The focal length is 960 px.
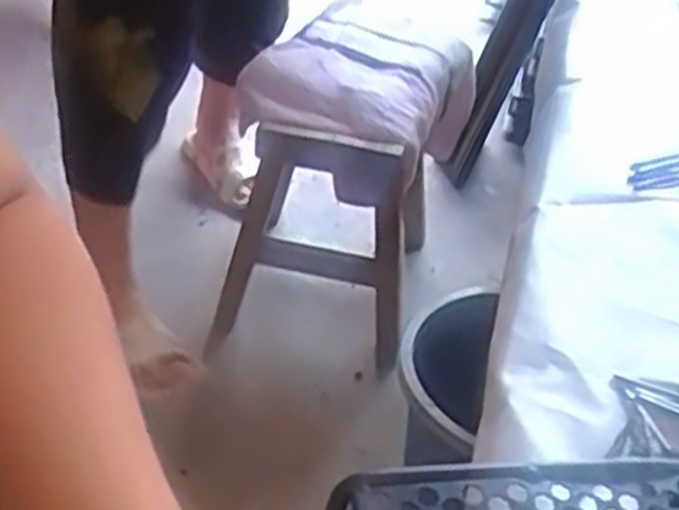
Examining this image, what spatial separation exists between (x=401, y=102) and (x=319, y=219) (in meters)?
0.421

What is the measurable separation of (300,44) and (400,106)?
0.155 m

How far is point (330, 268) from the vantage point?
118.8cm

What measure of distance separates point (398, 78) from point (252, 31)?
0.887 feet

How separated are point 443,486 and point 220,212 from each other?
112.8cm

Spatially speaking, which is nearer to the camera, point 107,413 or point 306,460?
point 107,413

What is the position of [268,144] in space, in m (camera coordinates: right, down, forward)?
(-0.082, -0.128, 1.098)

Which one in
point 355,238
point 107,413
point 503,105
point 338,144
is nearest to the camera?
point 107,413

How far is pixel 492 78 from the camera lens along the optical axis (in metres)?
1.726

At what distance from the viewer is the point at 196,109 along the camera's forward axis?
1.600 metres

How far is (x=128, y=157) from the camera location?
1076mm

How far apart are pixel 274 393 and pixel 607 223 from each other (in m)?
0.607

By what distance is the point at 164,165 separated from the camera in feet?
5.140

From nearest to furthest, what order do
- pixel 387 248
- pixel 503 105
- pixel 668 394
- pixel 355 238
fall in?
pixel 668 394 < pixel 387 248 < pixel 355 238 < pixel 503 105

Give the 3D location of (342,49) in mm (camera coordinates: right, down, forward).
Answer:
(3, -251, 1172)

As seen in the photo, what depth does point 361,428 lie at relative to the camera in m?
1.141

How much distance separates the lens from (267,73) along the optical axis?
1153 mm

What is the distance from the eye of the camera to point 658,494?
1.240ft

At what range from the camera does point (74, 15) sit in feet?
3.437

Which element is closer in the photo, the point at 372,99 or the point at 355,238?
the point at 372,99

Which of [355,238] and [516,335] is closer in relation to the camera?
[516,335]

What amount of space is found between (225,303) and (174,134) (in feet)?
1.530

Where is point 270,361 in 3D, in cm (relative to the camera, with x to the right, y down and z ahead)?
(-9.2, 14.0, 125.7)
